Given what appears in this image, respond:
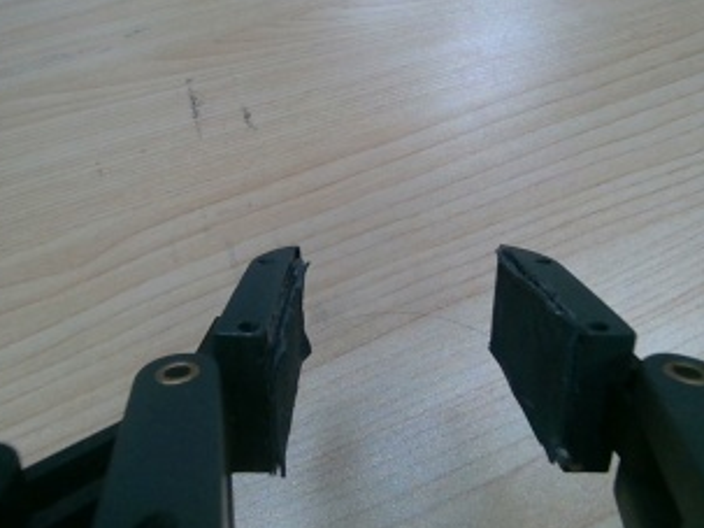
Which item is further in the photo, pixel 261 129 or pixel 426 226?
pixel 261 129

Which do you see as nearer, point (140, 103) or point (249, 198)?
point (249, 198)

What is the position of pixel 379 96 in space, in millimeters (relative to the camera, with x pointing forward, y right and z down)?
(212, 12, -71)

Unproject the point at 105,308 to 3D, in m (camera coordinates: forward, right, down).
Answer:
(0.164, -0.081, 0.014)

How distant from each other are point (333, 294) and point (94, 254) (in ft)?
0.289

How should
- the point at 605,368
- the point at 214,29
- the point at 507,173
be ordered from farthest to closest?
the point at 214,29 > the point at 507,173 > the point at 605,368

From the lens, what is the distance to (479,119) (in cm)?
20.0

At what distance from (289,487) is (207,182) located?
0.115 m

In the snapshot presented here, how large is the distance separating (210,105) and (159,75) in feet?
0.125

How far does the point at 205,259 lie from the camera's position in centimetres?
17.2

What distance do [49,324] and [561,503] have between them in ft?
0.521

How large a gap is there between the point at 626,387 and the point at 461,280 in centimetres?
8.8

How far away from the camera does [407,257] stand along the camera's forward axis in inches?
6.55

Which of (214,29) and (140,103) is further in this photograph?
(214,29)

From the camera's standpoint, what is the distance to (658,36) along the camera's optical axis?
0.220 m

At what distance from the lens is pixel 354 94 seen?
0.214 meters

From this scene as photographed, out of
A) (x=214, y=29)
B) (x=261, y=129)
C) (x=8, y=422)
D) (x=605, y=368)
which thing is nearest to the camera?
(x=605, y=368)

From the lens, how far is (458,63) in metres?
0.221

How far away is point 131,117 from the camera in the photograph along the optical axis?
0.217 meters

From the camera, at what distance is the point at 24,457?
5.29 inches

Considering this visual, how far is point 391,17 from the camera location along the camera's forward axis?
9.64 inches

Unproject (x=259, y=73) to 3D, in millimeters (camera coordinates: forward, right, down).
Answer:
(228, -42, -87)

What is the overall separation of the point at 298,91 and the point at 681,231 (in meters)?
0.156
